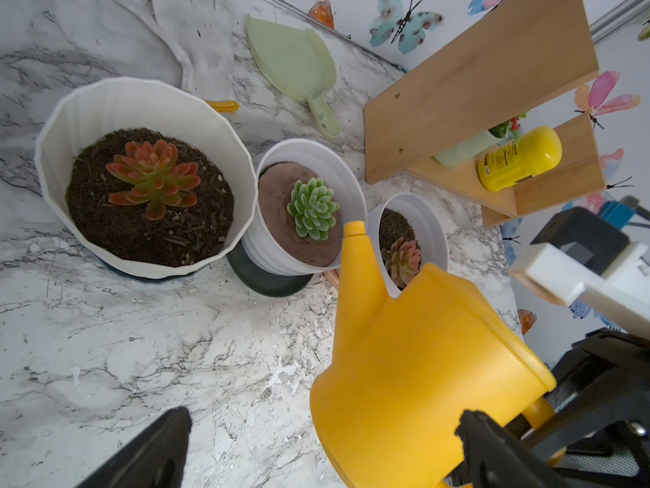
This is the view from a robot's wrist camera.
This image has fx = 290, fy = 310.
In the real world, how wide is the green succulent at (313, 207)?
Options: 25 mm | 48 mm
48 mm
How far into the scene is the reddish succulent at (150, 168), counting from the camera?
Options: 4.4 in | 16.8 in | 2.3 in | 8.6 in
8.6 in
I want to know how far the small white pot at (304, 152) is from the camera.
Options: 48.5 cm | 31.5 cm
31.5 cm
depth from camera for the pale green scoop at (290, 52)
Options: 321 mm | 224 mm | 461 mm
461 mm
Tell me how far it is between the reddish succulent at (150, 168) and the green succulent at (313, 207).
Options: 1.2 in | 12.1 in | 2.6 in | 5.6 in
5.6 in
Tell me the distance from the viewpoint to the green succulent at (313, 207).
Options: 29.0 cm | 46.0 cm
29.0 cm
